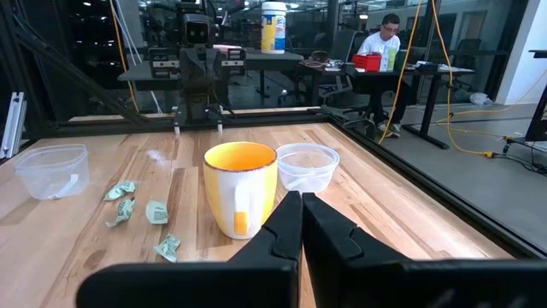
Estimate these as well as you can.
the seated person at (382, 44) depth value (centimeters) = 253
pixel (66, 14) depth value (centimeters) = 249
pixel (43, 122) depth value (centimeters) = 63
